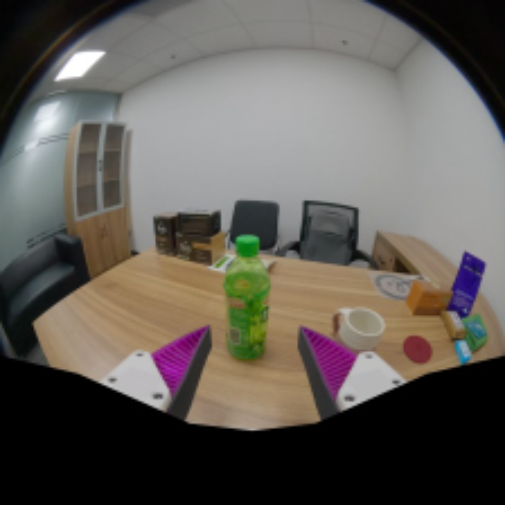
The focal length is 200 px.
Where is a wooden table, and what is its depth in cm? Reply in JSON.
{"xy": [136, 309], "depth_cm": 40.6}
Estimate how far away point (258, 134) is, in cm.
155.2
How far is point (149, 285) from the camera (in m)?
0.517
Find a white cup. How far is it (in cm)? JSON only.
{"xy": [361, 325], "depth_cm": 31.3}
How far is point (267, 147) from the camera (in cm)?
157.2
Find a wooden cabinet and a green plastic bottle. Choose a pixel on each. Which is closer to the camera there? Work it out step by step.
Wooden cabinet: at (100, 197), depth ≈ 190.1 cm
Green plastic bottle: at (246, 300), depth ≈ 25.8 cm
Depths: 25.8 < 190.1
Answer: green plastic bottle
